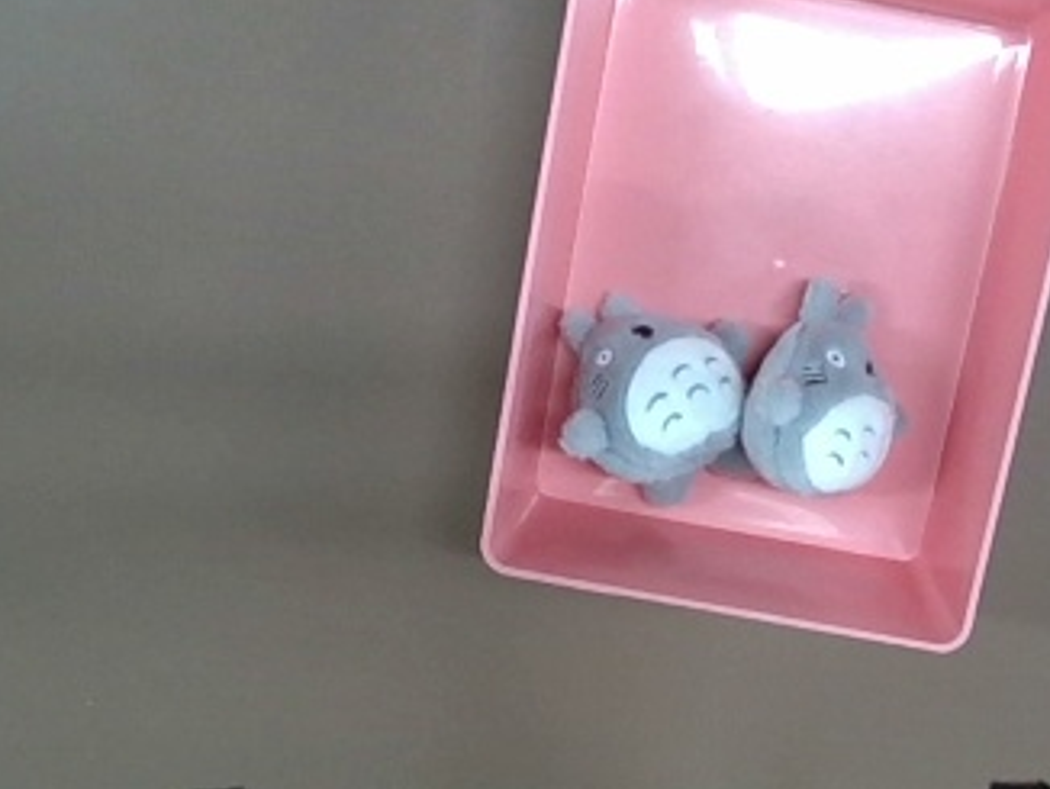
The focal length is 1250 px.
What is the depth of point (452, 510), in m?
0.706
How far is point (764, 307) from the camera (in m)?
0.680
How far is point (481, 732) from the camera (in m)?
0.730
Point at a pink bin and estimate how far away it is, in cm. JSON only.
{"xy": [784, 104], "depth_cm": 66.0}
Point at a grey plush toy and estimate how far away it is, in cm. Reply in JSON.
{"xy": [665, 381], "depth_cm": 62.5}
